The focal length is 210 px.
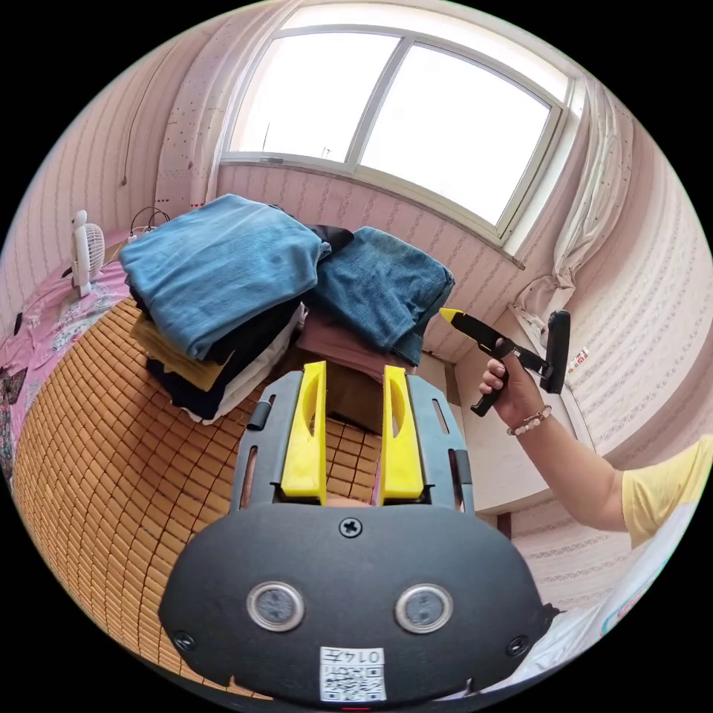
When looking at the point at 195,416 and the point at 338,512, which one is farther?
the point at 195,416

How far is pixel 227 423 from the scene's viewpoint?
28.3cm

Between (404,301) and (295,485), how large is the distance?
1.091ft

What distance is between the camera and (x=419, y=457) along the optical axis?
0.072m

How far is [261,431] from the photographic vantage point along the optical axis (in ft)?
0.248

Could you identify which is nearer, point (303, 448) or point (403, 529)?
point (403, 529)

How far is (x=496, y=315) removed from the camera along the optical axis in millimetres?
1036

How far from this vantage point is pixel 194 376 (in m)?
0.240

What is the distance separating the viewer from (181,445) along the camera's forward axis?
0.229 metres

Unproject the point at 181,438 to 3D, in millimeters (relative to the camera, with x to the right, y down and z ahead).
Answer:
(-270, 114, 236)

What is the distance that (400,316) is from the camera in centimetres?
32.7

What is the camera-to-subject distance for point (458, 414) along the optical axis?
113.9 cm

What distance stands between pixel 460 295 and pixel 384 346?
93.9cm

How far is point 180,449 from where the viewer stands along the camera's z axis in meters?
0.226

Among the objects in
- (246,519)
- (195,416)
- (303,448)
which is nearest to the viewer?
(246,519)

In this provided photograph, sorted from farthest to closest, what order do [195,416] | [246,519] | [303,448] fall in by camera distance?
1. [195,416]
2. [303,448]
3. [246,519]

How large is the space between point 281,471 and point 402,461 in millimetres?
43

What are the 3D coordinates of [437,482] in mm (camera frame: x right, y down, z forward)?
(27, 41, 62)

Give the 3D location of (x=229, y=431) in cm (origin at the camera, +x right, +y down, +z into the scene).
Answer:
(-20.1, 10.5, 27.6)

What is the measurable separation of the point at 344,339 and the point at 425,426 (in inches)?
11.14

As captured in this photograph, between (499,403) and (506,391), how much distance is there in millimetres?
22

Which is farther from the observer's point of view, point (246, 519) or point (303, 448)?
point (303, 448)

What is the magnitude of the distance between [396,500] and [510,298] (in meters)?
1.273
